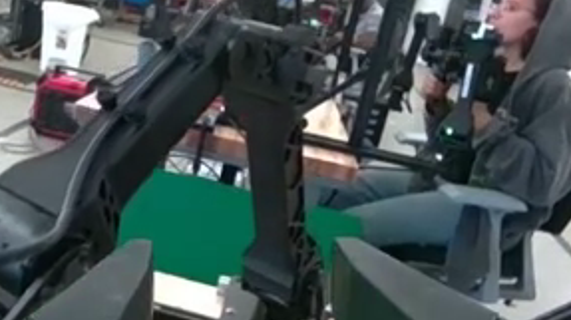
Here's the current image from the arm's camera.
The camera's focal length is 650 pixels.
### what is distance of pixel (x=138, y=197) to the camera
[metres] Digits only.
1.690

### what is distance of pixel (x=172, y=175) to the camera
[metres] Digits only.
1.692

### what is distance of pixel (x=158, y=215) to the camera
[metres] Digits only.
1.681

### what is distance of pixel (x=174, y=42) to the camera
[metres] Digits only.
0.428

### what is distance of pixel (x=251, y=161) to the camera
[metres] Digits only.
0.564

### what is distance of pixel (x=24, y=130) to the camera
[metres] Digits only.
4.108

